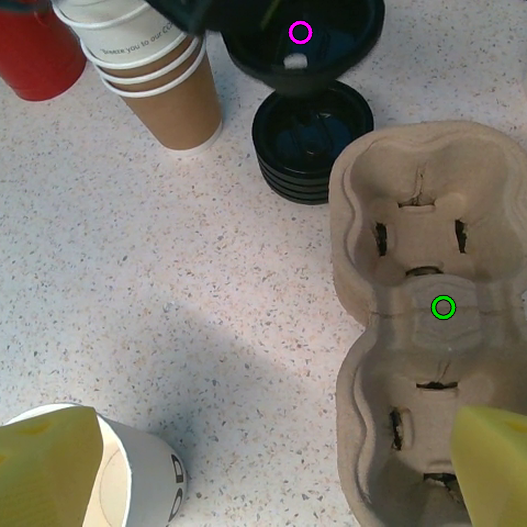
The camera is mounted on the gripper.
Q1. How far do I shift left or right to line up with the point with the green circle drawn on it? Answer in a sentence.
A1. The off-center distance of the point with the green circle drawn on it from the gripper centerline is 3.2 inches to the right.

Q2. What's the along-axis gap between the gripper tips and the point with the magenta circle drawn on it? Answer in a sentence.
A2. For the fingertips to be even with the point with the magenta circle drawn on it, the arm must advance 9.2 inches.

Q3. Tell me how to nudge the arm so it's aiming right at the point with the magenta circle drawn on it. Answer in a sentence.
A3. Centering the claw on the point with the magenta circle drawn on it means moving it 0.7 inches to the right and 3.4 inches up.

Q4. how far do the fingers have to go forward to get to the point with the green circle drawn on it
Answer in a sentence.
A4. Along the gripper's pointing direction, the point with the green circle drawn on it lies ahead of the fingertips by 4.2 inches.

